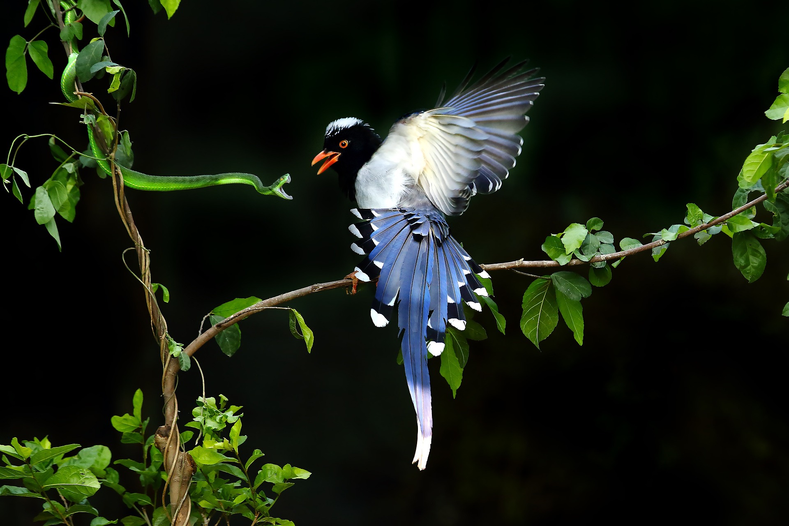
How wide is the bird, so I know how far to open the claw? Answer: ~7.7 inches.
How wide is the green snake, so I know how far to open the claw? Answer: ~0.6 inches.
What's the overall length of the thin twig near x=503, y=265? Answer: ~22.0 inches.
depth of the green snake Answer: ~37.3 inches.
